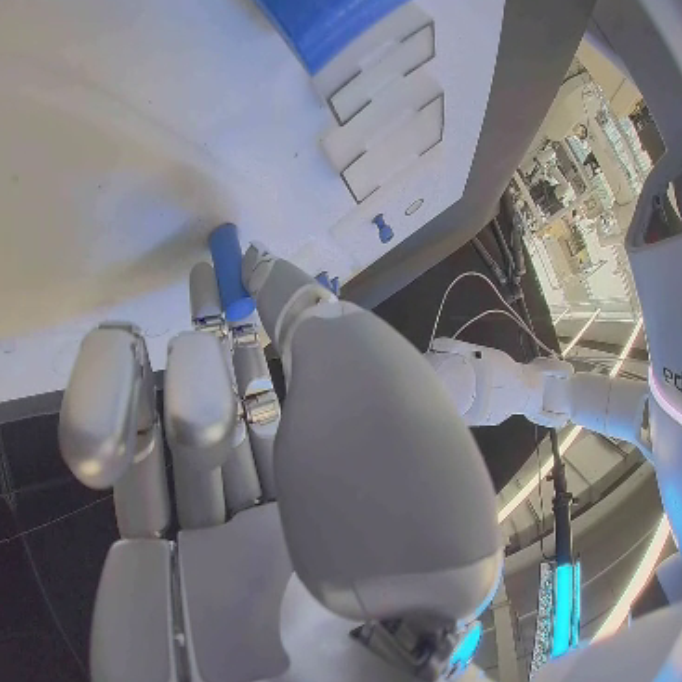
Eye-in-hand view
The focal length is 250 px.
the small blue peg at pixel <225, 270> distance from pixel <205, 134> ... 5.4 cm.
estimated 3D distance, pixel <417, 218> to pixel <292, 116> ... 22.9 cm.
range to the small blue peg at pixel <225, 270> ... 11.6 cm.
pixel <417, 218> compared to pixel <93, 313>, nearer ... Pixel <93, 313>.
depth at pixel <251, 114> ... 8.7 cm.
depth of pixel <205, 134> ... 8.2 cm.
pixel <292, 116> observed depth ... 9.9 cm.
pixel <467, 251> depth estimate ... 71.8 cm.
